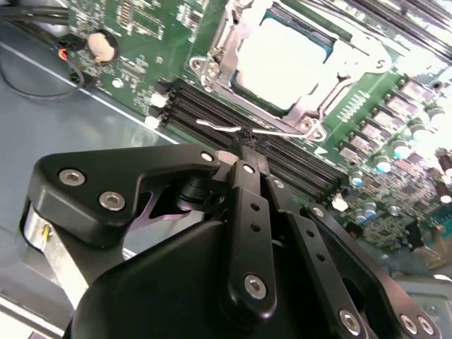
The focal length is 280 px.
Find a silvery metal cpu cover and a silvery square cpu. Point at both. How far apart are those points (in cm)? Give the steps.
Silvery metal cpu cover: at (217, 44), depth ~ 16.7 cm
Silvery square cpu: at (282, 60), depth ~ 15.9 cm
Gap across the image ~ 4.0 cm
Depth gap = 16.7 - 15.9 = 0.8 cm
Total distance = sqrt(gap across the image**2 + depth gap**2) = sqrt(4.0**2 + 0.8**2) = 4.1 cm
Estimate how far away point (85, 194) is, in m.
0.068
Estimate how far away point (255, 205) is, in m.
0.094
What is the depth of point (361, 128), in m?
0.171
